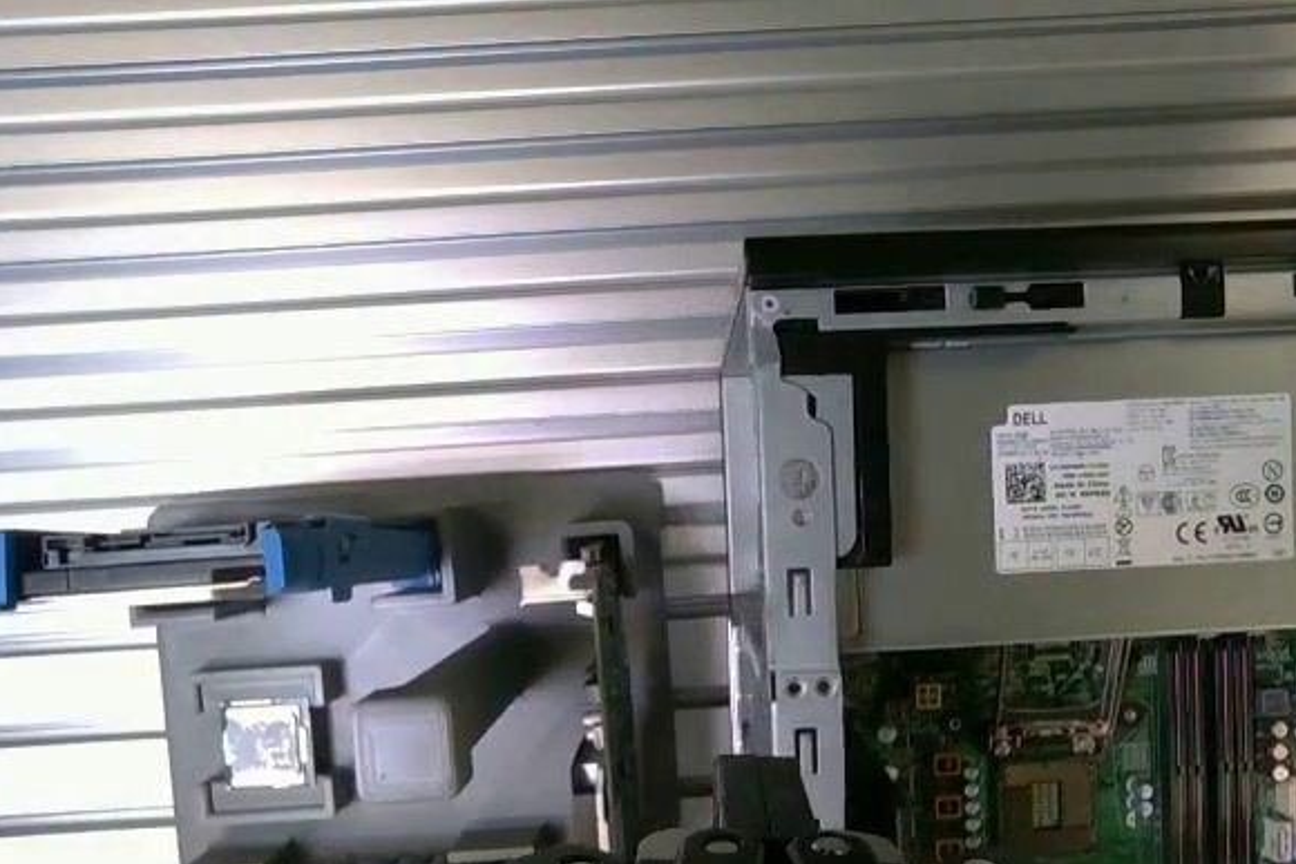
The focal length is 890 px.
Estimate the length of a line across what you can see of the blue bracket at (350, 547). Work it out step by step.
Real size: about 2.3 cm
Opposite edges: (350, 519), (350, 597)
Size in the image = 597 - 519 = 78 px
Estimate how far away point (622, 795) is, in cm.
32.6
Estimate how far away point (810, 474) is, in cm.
20.8
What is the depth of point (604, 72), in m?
0.37
